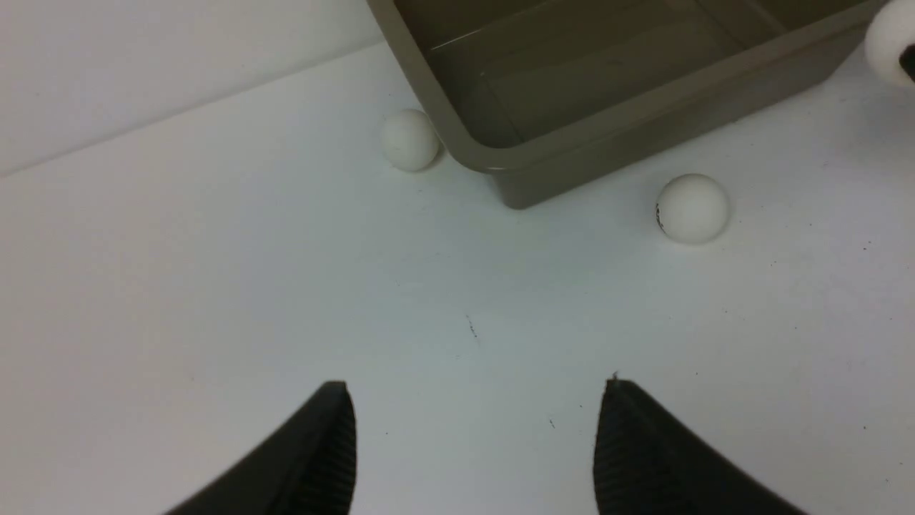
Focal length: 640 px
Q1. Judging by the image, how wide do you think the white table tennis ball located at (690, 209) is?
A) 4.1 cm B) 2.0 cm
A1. A)

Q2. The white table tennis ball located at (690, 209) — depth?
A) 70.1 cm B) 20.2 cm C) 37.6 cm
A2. C)

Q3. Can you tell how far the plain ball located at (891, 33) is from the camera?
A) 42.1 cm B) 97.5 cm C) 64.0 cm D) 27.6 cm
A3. D)

